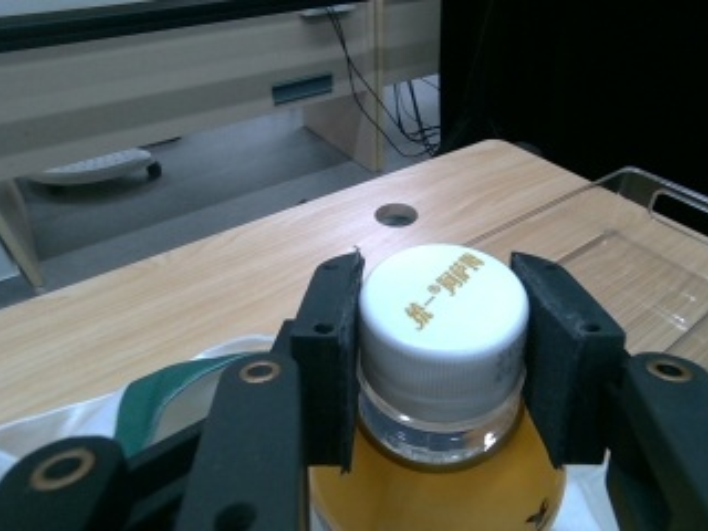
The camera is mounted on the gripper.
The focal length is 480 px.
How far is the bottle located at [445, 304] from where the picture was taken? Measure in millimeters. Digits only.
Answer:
87
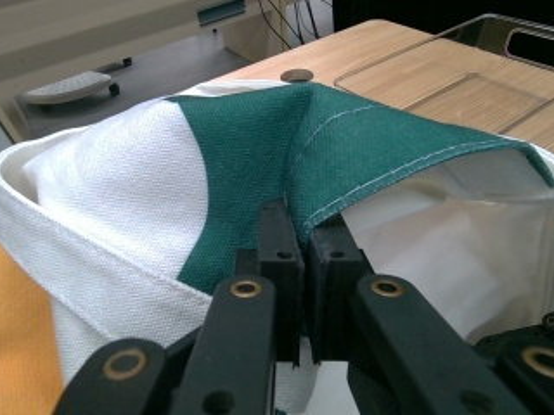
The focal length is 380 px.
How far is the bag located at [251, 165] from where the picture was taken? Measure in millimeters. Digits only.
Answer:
126
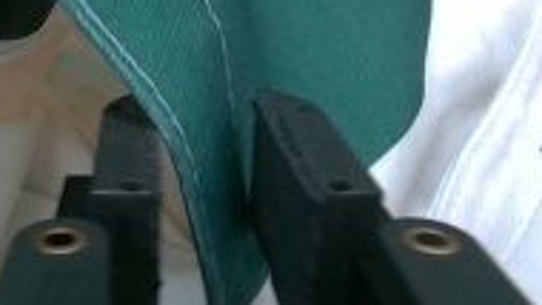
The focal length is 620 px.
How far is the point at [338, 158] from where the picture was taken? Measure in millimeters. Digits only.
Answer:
86
